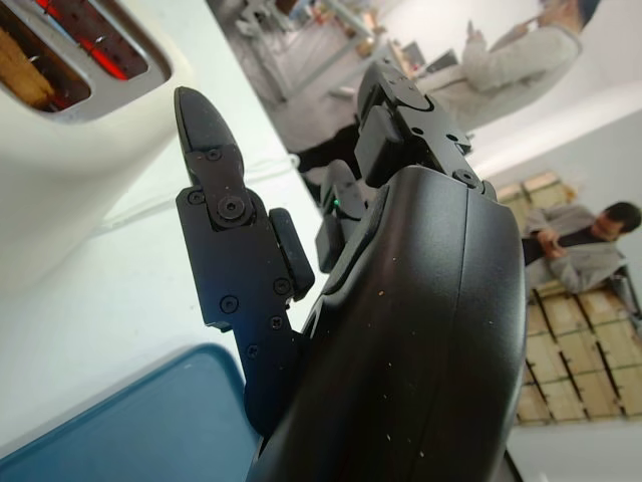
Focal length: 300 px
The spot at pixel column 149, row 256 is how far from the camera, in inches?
11
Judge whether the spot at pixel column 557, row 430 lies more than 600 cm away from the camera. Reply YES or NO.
NO.
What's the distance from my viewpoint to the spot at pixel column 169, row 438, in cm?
24
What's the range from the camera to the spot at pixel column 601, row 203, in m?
2.69
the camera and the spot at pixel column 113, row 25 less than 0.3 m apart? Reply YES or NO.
YES.
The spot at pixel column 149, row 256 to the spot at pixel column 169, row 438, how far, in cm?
15
